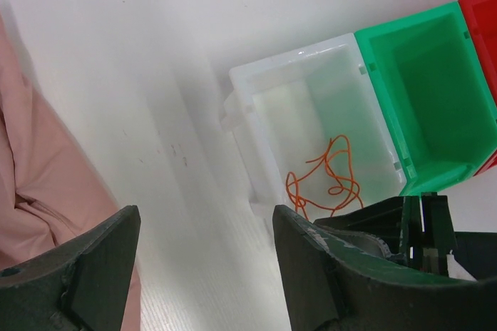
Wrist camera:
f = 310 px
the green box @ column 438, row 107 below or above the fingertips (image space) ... above
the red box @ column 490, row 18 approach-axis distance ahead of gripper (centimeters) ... 26.4
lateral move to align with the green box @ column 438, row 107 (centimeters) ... 26.2 right
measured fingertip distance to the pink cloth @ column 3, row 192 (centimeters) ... 19.5
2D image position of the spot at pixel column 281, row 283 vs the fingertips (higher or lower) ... lower
